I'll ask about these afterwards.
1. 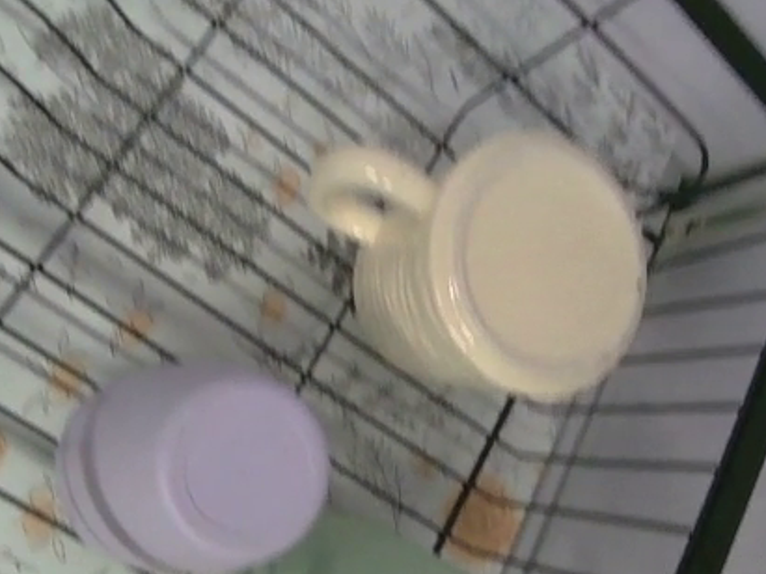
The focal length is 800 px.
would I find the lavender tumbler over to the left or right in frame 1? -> left
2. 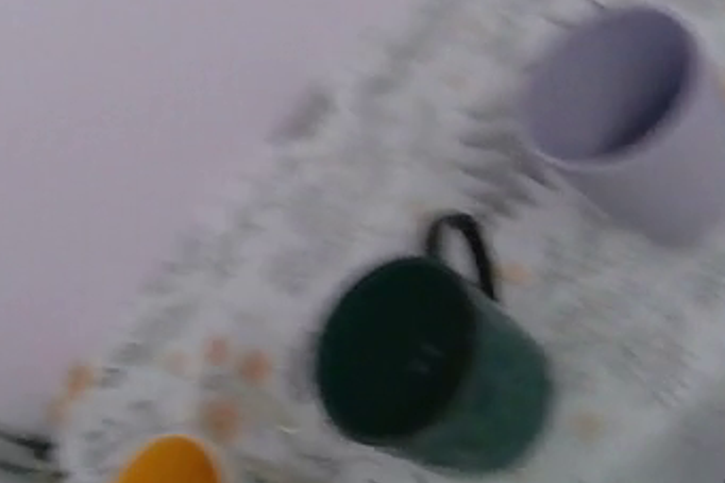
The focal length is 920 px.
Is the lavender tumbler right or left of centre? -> right
